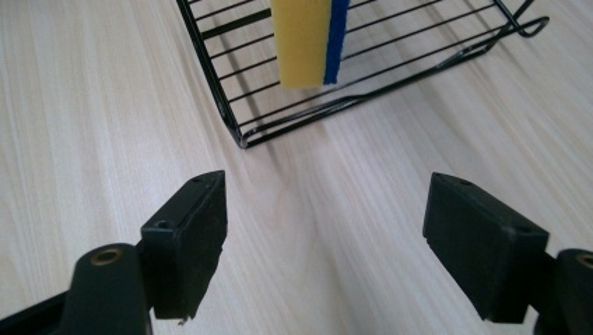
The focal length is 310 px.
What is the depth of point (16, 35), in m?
0.253
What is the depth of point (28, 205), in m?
0.202
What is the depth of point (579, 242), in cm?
18.4
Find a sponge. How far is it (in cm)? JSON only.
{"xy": [309, 20], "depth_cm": 13.0}
